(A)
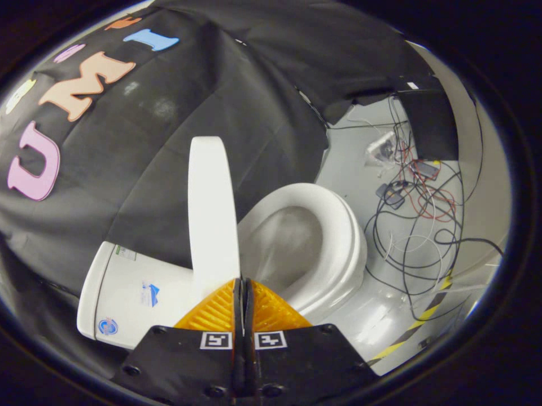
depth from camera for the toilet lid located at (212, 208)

Roughly 14.4 cm from the viewpoint.

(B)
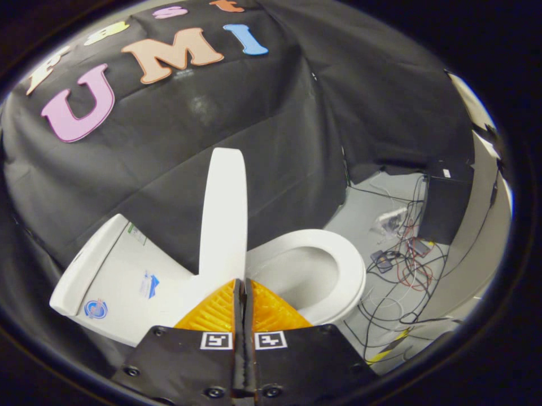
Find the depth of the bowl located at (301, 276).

The camera is 49.4 cm from the bowl located at (301, 276).

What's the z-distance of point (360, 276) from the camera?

I'd estimate 32.4 cm.

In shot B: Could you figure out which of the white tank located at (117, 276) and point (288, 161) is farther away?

Point (288, 161).

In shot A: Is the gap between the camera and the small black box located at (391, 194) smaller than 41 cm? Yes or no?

No

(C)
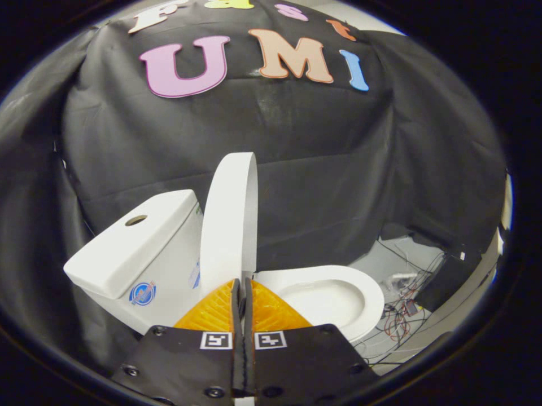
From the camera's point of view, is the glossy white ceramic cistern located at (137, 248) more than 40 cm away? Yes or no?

No

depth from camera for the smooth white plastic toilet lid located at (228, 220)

Maybe 14.0 cm.

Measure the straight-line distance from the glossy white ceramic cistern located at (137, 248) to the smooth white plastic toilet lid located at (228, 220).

Approximately 16.3 cm.

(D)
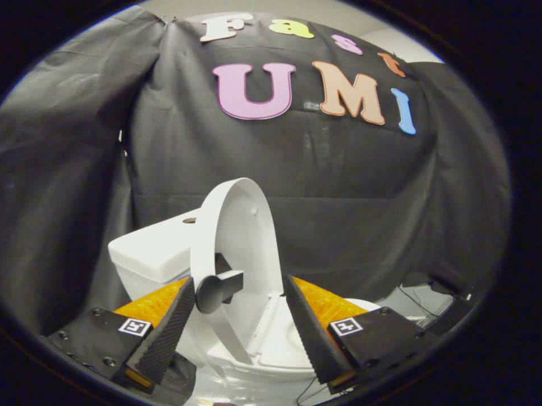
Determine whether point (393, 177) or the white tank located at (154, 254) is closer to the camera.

It's the white tank located at (154, 254).

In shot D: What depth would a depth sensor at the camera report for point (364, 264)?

It's about 80.6 cm away.

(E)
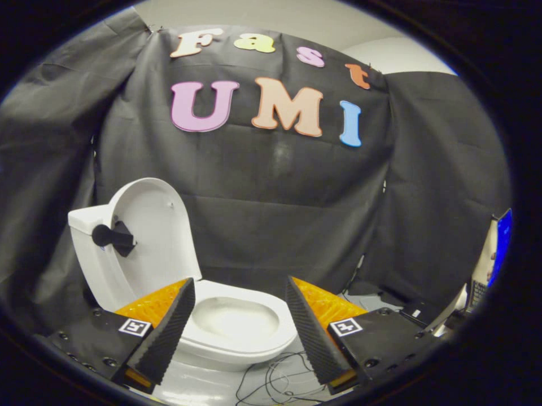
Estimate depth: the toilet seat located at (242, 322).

Looks like 49.0 cm.

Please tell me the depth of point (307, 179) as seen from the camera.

About 87.0 cm from the camera.

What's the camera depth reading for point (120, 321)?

I'd estimate 4.8 cm.

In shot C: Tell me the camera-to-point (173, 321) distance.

22.2 cm or so.

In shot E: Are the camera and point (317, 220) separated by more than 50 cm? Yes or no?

Yes

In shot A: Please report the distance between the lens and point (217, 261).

It's 13.3 cm away.

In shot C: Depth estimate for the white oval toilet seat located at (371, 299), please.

Estimated at 37.3 cm.

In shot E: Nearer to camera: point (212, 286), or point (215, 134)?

It's point (212, 286).

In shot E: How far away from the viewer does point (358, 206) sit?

Approximately 102.3 cm.

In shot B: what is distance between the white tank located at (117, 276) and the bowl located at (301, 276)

Just about 47.0 cm.

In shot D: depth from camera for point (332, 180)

Estimated at 69.4 cm.

